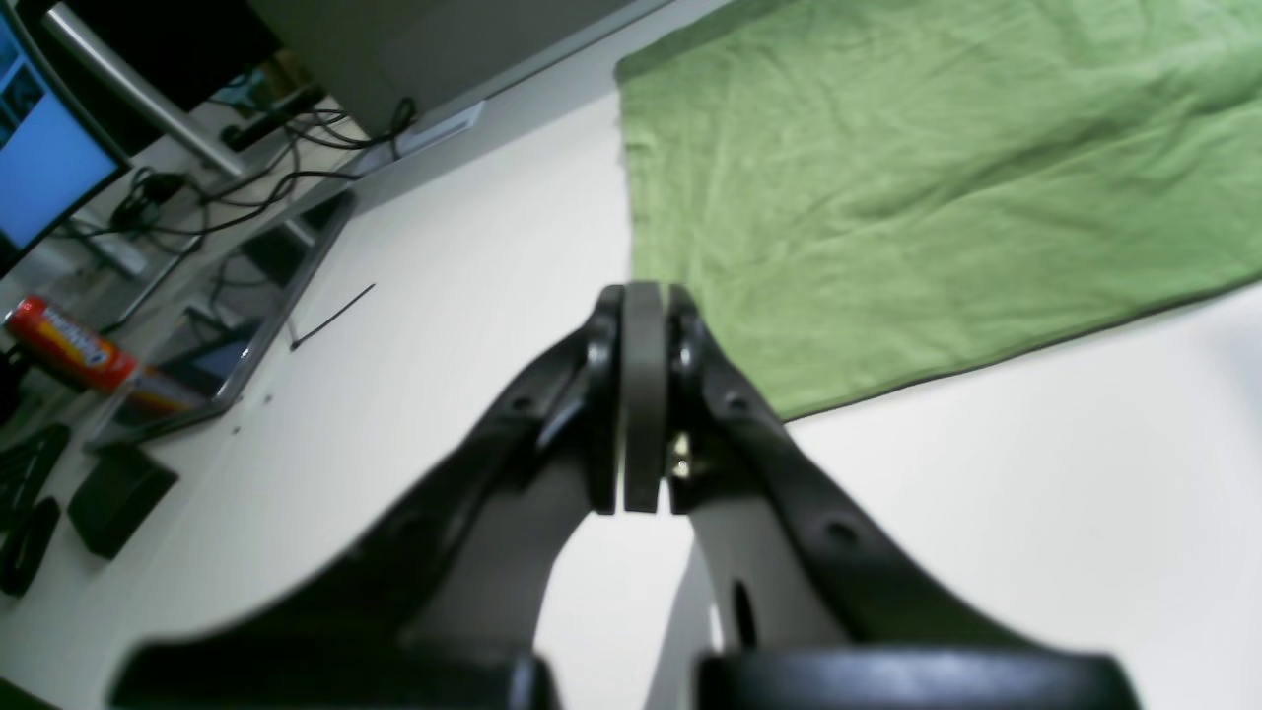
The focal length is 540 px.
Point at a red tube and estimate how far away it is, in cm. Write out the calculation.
Pixel: (69, 344)
Edge pixels: (57, 368), (83, 327)
Span in pixels = sqrt((83 - 57)^2 + (368 - 327)^2) = 49 px
True span ≈ 5.8 cm
Depth = focal length * true span / span in pixels = 540 * 5.8 / 49 = 63.9 cm
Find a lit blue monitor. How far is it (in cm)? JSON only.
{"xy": [39, 168], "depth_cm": 71.0}
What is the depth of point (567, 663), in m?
0.209
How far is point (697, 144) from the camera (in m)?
0.401
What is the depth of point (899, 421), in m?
0.205
